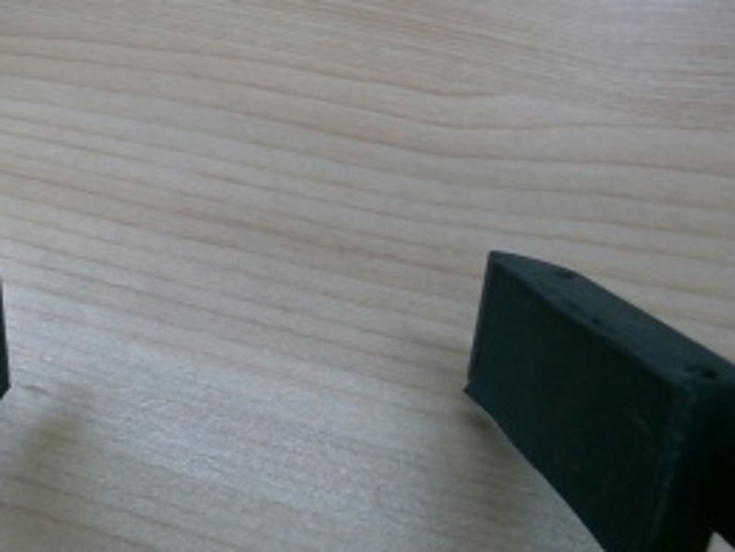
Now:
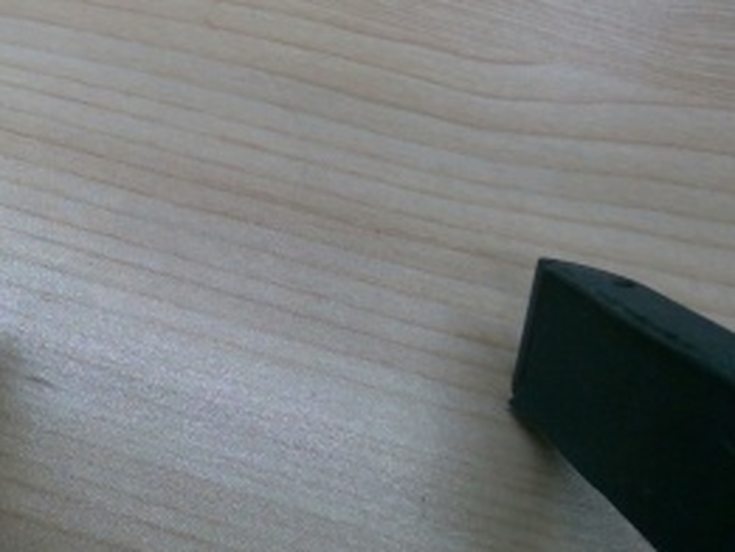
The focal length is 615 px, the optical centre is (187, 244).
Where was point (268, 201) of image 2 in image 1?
[242, 227]
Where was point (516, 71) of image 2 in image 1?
[473, 102]
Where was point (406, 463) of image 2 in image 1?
[364, 457]
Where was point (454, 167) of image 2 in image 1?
[414, 190]
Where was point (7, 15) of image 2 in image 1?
[17, 76]
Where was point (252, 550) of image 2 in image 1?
[220, 536]
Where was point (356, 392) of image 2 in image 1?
[318, 394]
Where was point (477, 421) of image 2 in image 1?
[430, 418]
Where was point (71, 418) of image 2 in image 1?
[63, 421]
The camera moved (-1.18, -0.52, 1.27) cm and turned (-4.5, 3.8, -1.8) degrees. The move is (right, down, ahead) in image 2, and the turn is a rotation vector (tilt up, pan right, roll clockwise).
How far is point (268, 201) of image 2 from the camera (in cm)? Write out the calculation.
In image 1: (242, 227)
Lens distortion: small
With the camera's turn undone = (242, 227) rotated by (4.5, -3.8, 1.8) degrees = (202, 180)
Parallax in x = 202 − 268 = -66 px
Pixels from centre = 202 − 187 = 15 px
Depth = (focal length × move right − pixels from centre × move ahead) / parallax = (615 × (-1.18) − 15 × 1.27) / (-66) = (-725.7 − 19.05) / (-66) = -744.75 / (-66) = 11.3 cm
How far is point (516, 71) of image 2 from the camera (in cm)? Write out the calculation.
In image 1: (473, 102)
Lens distortion: small
With the camera's turn undone = (473, 102) rotated by (4.5, -3.8, 1.8) degrees = (435, 63)
Parallax in x = 435 − 516 = -81 px
Pixels from centre = 435 − 187 = 248 px
Depth = (focal length × move right − pixels from centre × move ahead) / parallax = (615 × (-1.18) − 248 × 1.27) / (-81) = (-725.7 − 314.96) / (-81) = -1040.66 / (-81) = 12.8 cm
